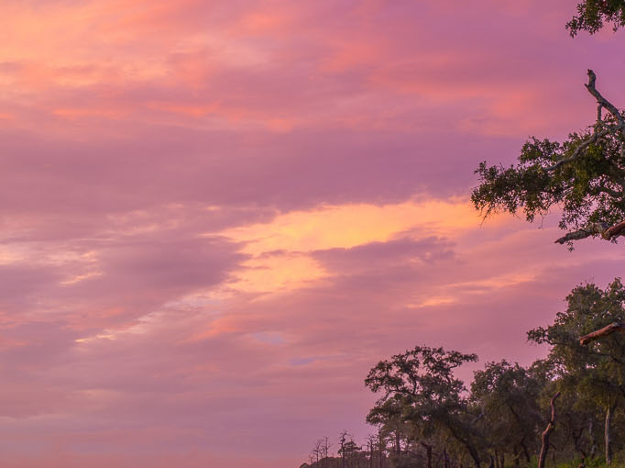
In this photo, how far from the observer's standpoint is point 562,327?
3781cm

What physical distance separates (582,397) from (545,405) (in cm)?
1040

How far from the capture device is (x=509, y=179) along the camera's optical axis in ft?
53.4

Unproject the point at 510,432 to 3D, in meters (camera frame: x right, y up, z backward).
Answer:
(13.35, -13.29, -49.14)

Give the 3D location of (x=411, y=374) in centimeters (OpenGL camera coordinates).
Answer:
(628, -875, -4628)

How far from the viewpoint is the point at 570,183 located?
1640cm

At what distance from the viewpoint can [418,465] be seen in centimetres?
7233

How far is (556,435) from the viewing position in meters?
57.7

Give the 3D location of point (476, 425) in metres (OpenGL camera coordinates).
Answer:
(10.55, -12.25, -47.25)

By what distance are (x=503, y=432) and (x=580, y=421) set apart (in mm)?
9092

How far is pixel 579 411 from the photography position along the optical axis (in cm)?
4741

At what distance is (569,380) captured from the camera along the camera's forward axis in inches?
1459

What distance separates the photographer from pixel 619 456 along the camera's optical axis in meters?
39.2

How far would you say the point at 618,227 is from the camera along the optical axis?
1428cm

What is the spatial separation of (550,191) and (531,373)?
3760 centimetres
